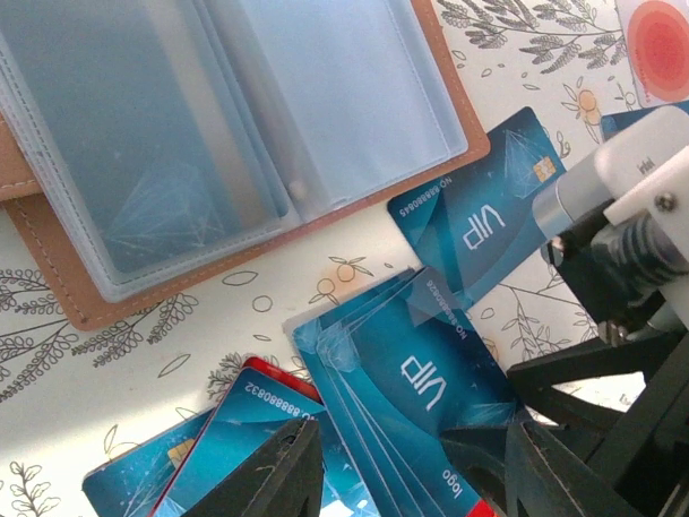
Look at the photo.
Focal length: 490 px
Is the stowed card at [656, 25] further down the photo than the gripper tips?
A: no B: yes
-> A: no
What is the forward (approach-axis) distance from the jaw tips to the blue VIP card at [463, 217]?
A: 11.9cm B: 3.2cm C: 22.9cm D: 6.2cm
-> A: 11.9cm
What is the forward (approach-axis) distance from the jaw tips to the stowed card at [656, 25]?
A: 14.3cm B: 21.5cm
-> B: 21.5cm
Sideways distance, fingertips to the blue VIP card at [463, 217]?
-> 1.9cm to the right.
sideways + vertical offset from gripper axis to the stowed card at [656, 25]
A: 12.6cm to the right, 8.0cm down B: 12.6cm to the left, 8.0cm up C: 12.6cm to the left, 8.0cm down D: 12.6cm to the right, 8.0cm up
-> D: 12.6cm to the right, 8.0cm up
